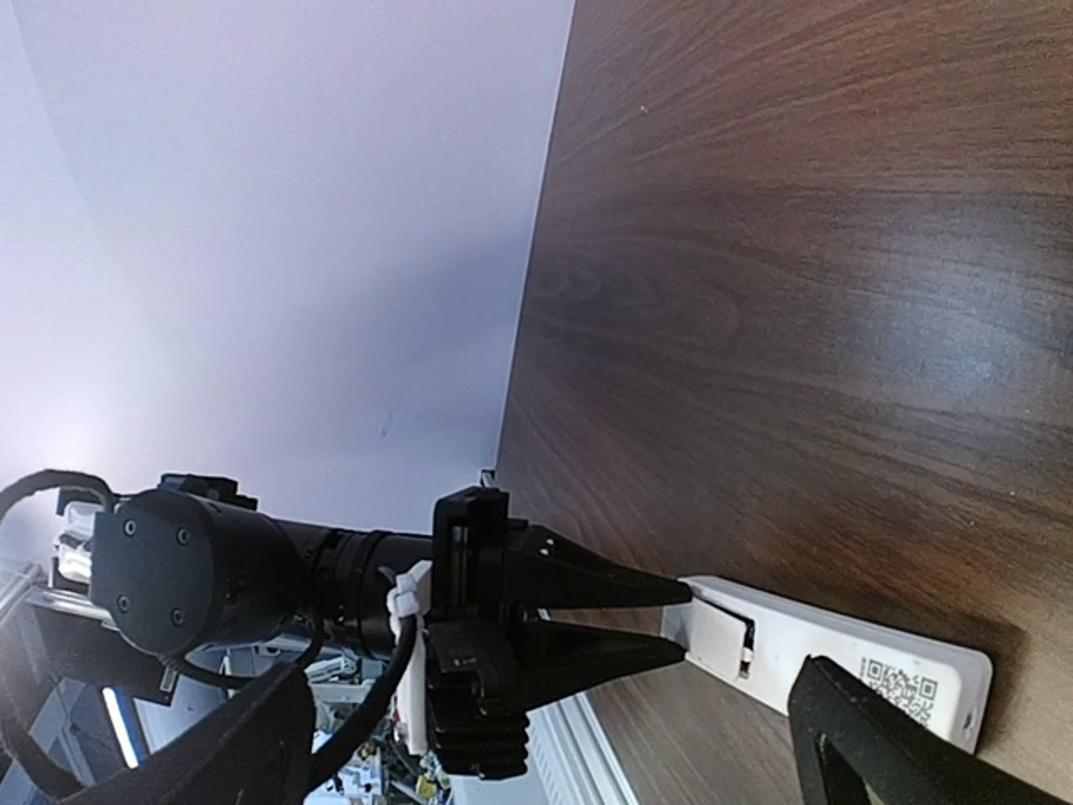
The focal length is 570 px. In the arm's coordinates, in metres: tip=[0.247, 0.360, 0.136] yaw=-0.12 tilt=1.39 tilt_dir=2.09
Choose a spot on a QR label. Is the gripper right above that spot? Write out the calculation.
QR label: at (907, 691)
Where the gripper would land: (919, 653)
Gap right in the image ≈ -0.005 m
Gap up in the image ≈ -0.010 m
Image right, in the arm's axes = (cos(yaw), sin(yaw)) = (cos(-0.12), sin(-0.12)) = (0.993, -0.120)
Image up, in the arm's axes = (-sin(yaw), cos(yaw)) = (0.120, 0.993)
Move = gap right × image right + gap up × image up = -0.005 × (0.993, -0.120) + (-0.010) × (0.120, 0.993) = (-0.006, -0.009) m
Target = tip + move = (0.247, 0.360) + (-0.006, -0.009) = (0.241, 0.351) m
Distance to move = √((-0.006)² + (-0.009)²) = 0.011 m
Lined up (within 0.02 m)? 0.011 < 0.02, so yes
